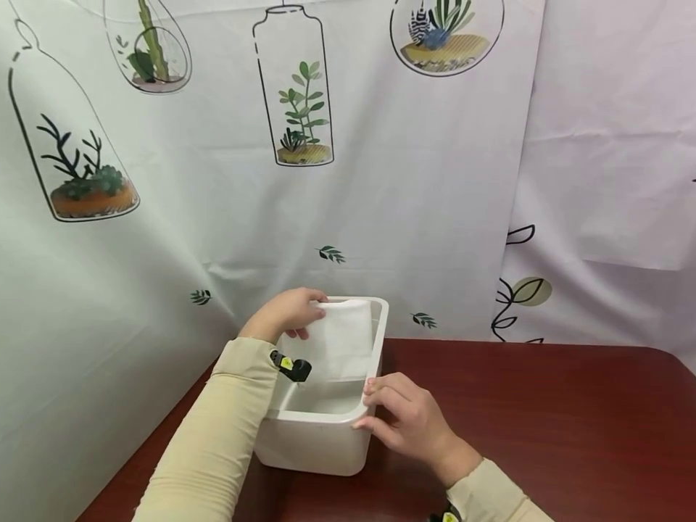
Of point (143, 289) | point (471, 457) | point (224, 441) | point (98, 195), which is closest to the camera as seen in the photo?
point (224, 441)

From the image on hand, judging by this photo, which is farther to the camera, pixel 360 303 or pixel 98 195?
pixel 360 303

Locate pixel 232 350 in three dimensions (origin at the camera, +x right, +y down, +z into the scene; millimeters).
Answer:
(-146, 127, 427)

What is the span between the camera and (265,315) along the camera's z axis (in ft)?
1.58

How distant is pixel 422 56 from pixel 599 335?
686mm

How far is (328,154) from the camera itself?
61.7 cm

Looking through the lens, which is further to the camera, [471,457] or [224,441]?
[471,457]

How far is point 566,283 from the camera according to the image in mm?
666

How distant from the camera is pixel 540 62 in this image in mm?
508

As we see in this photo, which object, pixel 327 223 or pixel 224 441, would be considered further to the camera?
pixel 327 223

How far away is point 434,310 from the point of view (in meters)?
0.75

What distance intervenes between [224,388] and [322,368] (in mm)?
235

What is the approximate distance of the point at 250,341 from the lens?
1.406ft

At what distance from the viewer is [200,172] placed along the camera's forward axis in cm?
65.4

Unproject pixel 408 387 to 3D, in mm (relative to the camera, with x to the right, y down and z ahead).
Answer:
(78, 180, 426)

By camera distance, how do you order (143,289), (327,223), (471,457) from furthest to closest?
1. (327,223)
2. (143,289)
3. (471,457)

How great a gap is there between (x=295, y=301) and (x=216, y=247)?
327mm

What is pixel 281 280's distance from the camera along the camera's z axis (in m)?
0.78

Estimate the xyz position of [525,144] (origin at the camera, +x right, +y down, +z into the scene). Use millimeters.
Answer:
(305, -222, 567)

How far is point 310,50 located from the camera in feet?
1.77

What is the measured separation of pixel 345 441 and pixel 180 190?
582 mm

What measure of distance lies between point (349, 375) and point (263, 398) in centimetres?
25.3

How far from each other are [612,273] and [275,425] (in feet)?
2.15
